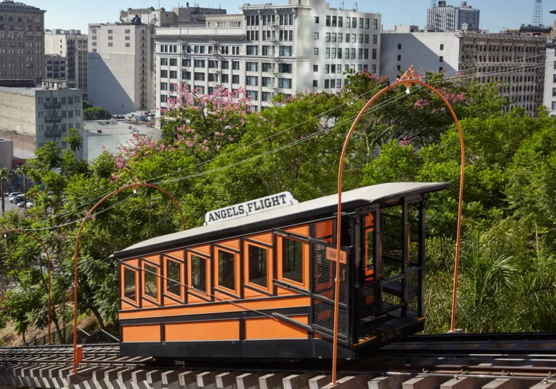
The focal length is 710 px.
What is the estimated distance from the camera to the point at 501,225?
78.1 feet

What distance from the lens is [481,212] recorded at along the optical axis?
29383mm

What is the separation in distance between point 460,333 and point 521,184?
1454cm

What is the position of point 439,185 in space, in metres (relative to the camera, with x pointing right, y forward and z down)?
(3.09, 13.49, -0.17)

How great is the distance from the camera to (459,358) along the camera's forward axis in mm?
12512

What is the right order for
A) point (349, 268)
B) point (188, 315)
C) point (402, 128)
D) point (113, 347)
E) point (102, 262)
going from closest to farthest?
point (349, 268) → point (188, 315) → point (113, 347) → point (102, 262) → point (402, 128)

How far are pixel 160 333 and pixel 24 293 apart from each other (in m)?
16.4

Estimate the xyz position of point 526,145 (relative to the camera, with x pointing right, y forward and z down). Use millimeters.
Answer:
(13008, 36864, -2575)

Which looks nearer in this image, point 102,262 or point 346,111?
point 102,262

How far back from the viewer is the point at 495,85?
56128 mm

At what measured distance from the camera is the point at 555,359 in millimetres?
11761

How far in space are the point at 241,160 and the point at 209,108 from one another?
15634mm

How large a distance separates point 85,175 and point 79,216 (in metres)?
6.03

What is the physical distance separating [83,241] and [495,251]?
56.8 ft

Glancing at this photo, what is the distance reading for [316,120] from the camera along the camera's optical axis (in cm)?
3700

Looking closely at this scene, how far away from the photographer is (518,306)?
19420 mm

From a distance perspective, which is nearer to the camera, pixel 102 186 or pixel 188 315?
pixel 188 315

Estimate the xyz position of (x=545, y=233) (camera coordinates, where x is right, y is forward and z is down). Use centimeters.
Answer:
(972, 2566, 141)

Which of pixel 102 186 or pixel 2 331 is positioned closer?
pixel 102 186

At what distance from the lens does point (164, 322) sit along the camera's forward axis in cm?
1680

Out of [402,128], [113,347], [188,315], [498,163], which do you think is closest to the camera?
[188,315]

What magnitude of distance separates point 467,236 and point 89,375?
44.7ft

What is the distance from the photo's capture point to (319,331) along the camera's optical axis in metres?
12.8
